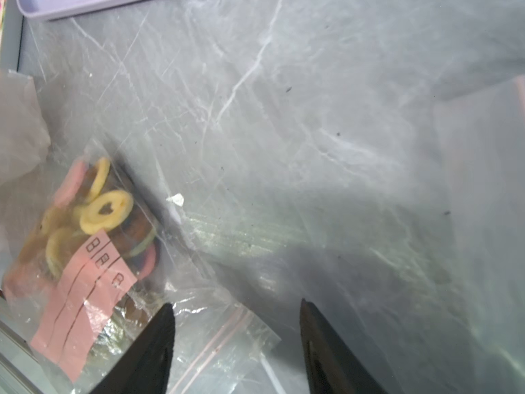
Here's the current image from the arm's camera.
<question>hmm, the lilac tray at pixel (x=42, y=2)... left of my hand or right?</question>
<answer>left</answer>
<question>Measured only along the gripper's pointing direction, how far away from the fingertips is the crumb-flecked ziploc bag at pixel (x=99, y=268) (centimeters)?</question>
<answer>2.4 cm</answer>
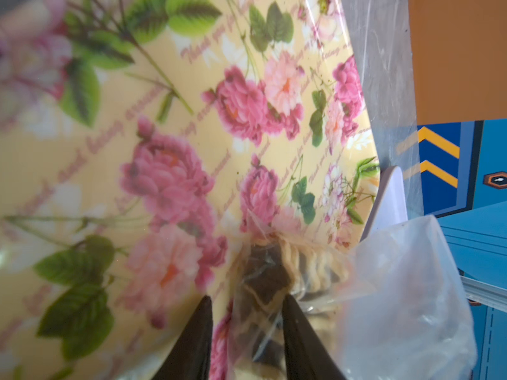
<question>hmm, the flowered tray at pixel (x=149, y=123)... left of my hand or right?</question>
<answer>left</answer>
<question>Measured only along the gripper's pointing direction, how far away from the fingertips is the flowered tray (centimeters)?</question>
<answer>1.5 cm</answer>
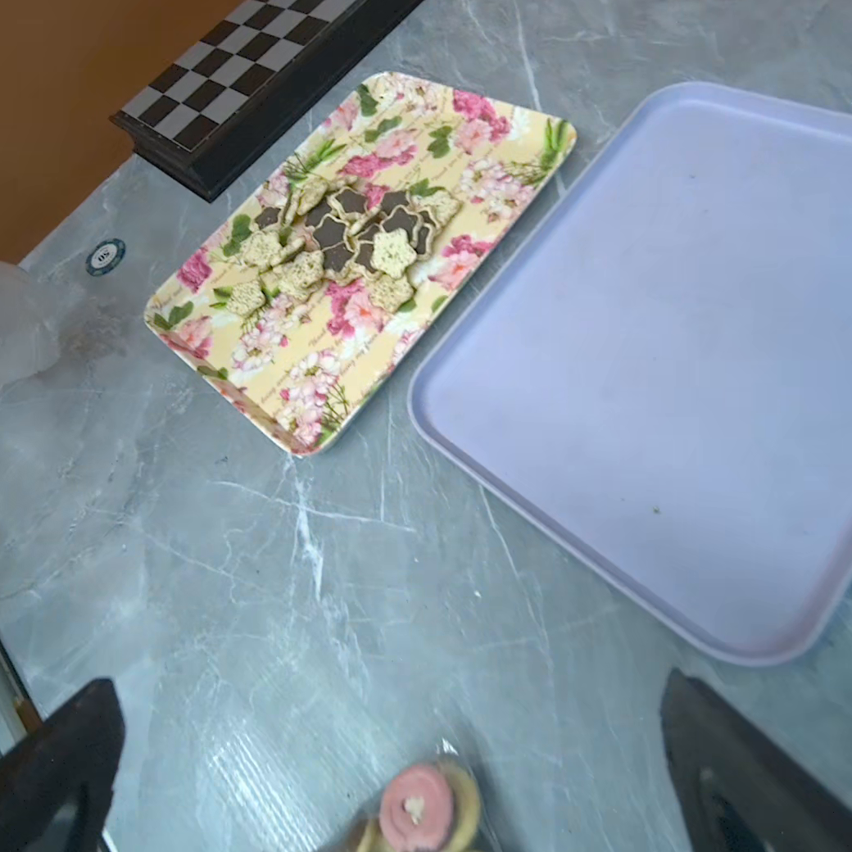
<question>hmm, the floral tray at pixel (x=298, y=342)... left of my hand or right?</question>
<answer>left</answer>
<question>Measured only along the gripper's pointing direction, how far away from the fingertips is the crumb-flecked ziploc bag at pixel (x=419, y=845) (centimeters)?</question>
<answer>5.6 cm</answer>
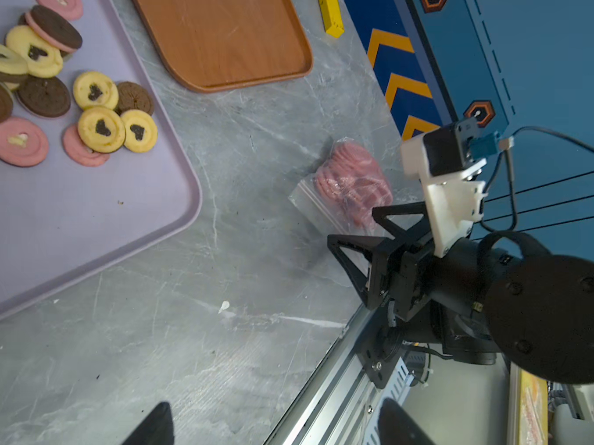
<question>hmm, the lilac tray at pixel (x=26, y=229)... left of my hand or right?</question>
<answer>left</answer>
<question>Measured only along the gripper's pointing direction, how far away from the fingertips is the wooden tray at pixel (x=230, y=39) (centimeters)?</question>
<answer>33.0 cm</answer>
